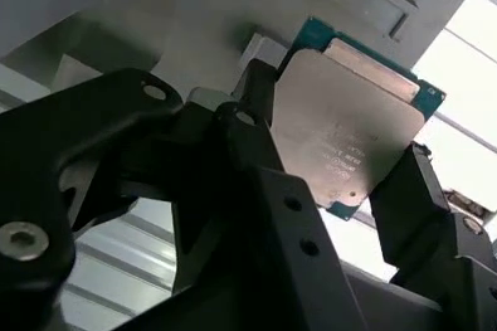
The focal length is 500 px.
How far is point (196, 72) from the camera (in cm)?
24.9
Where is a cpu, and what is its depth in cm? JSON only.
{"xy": [346, 121], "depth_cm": 13.9}
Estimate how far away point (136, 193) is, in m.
0.10
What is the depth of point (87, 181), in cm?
9.0
